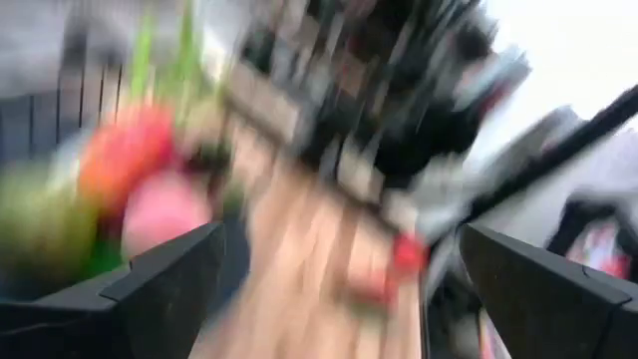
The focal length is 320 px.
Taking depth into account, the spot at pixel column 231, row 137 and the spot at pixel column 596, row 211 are 891 millimeters apart.
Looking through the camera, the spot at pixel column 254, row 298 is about 452 millimeters away.
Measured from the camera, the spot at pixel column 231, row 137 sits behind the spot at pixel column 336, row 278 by 95 millimeters.
